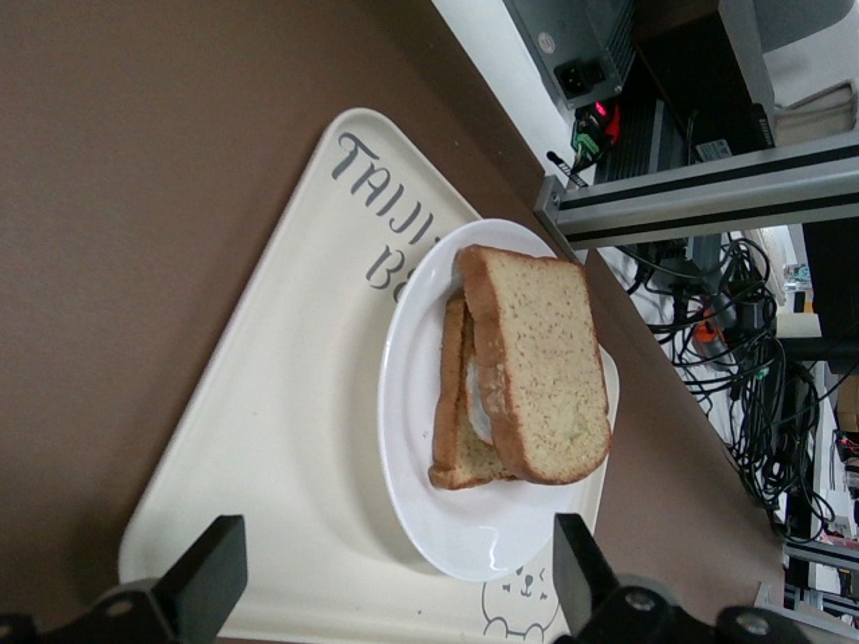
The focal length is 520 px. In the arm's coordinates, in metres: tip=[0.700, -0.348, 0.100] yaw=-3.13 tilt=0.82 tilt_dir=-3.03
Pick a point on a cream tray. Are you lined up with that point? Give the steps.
Cream tray: at (267, 444)
Where the gripper would land if it went straight down: (244, 465)
Error right in the picture: about 0.012 m
Error up in the picture: about 0.007 m
Picture right, in the arm's axes = (cos(yaw), sin(yaw)) = (cos(-3.13), sin(-3.13)) = (-1.000, -0.012)
Picture up, in the arm's axes = (-sin(yaw), cos(yaw)) = (0.012, -1.000)
Move = error right * picture right + error up * picture up = 0.012 * (-1.000, -0.012) + 0.007 * (0.012, -1.000) = (-0.012, -0.007) m
New position = tip + move = (0.700, -0.348) + (-0.012, -0.007) = (0.688, -0.355) m
Length of the move = sqrt((-0.012)^2 + (-0.007)^2) = 0.014 m
Lined up (within 0.02 m)? 0.014 < 0.02, so yes
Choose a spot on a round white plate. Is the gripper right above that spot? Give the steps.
Round white plate: at (444, 517)
Where the gripper would land if it went straight down: (244, 465)
Error right in the picture: about 0.135 m
Error up in the picture: about -0.064 m
Picture right, in the arm's axes = (cos(yaw), sin(yaw)) = (cos(-3.13), sin(-3.13)) = (-1.000, -0.012)
Picture up, in the arm's axes = (-sin(yaw), cos(yaw)) = (0.012, -1.000)
Move = error right * picture right + error up * picture up = 0.135 * (-1.000, -0.012) + (-0.064) * (0.012, -1.000) = (-0.136, 0.062) m
New position = tip + move = (0.700, -0.348) + (-0.136, 0.062) = (0.564, -0.286) m
Length of the move = sqrt((-0.136)^2 + 0.062^2) = 0.149 m
Lined up (within 0.02 m)? 0.149 >= 0.02, so no
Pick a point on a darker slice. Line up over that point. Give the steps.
Darker slice: at (452, 403)
Where the gripper would land if it went straight down: (244, 465)
Error right in the picture: about 0.130 m
Error up in the picture: about 0.012 m
Picture right, in the arm's axes = (cos(yaw), sin(yaw)) = (cos(-3.13), sin(-3.13)) = (-1.000, -0.012)
Picture up, in the arm's axes = (-sin(yaw), cos(yaw)) = (0.012, -1.000)
Move = error right * picture right + error up * picture up = 0.130 * (-1.000, -0.012) + 0.012 * (0.012, -1.000) = (-0.130, -0.014) m
New position = tip + move = (0.700, -0.348) + (-0.130, -0.014) = (0.570, -0.362) m
Length of the move = sqrt((-0.130)^2 + (-0.014)^2) = 0.131 m
Already lined up (within 0.02 m)? 0.131 >= 0.02, so no
